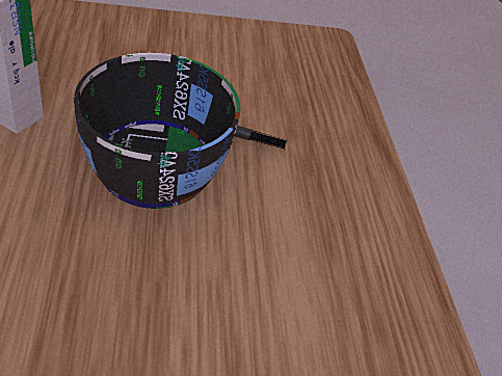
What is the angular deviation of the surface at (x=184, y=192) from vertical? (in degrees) 17
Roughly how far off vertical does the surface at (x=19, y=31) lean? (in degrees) 0
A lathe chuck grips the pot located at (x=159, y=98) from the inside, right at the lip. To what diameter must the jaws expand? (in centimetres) 11.0
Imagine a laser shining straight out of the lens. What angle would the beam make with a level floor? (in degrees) 45
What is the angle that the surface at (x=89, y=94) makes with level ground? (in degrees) 85
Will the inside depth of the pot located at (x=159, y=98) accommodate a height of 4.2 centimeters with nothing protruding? yep
